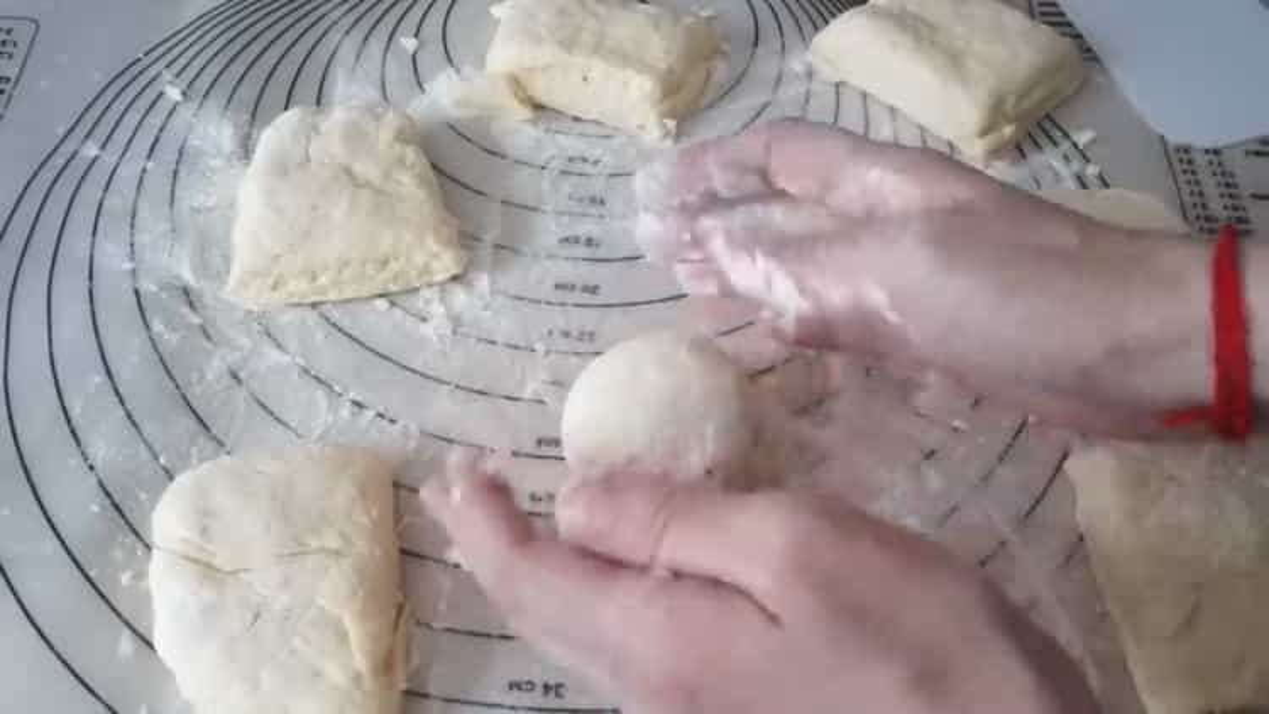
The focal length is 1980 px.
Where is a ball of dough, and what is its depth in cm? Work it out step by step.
Location: (660, 410)
Endpoints: (564, 415), (752, 406)
Size in pixels = sqrt((752 - 564)^2 + (415 - 406)^2) = 188 px
True size ≈ 5.3 cm
Distance = focal length * true size / size in pixels = 1980 * 5.3 / 188 = 55.8 cm
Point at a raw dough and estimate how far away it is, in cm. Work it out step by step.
Location: (339, 210)
Endpoints: (234, 237), (439, 186)
Size in pixels = sqrt((439 - 234)^2 + (237 - 186)^2) = 211 px
True size ≈ 6.6 cm
Distance = focal length * true size / size in pixels = 1980 * 6.6 / 211 = 61.9 cm
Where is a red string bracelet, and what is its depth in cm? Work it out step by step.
Location: (1225, 349)
Endpoints: (1222, 435), (1232, 225)
Size in pixels = sqrt((1232 - 1222)^2 + (435 - 225)^2) = 210 px
True size ≈ 5.3 cm
Distance = focal length * true size / size in pixels = 1980 * 5.3 / 210 = 50.0 cm
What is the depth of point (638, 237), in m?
0.63
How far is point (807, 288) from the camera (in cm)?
55.7
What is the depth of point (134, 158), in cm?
65.4
